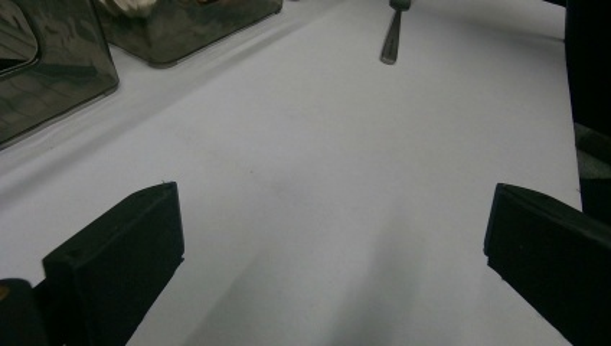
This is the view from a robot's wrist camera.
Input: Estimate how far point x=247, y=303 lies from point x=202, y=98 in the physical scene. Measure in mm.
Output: 126 mm
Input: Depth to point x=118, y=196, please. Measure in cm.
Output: 13.7 cm
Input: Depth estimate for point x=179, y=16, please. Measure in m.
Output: 0.194 m
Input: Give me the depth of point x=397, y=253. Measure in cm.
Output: 13.9 cm
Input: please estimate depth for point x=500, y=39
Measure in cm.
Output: 33.0 cm
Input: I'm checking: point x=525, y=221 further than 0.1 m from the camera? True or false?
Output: False
